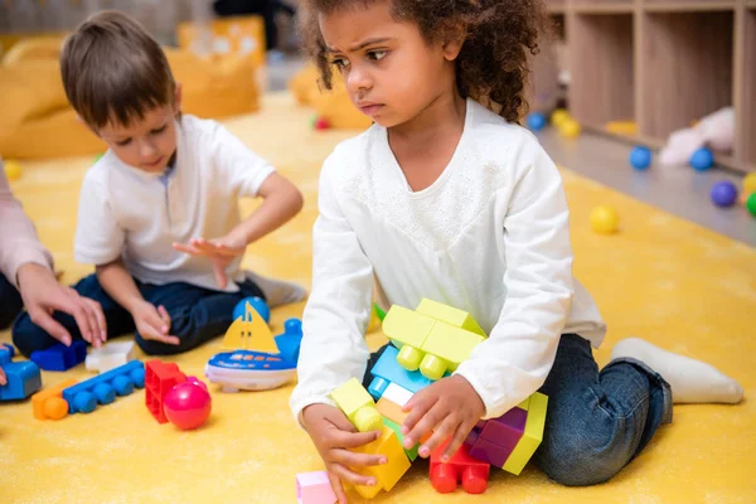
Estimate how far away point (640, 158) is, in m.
2.320
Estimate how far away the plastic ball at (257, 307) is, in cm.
138.5
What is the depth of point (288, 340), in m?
1.240
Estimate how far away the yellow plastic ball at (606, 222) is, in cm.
177.5
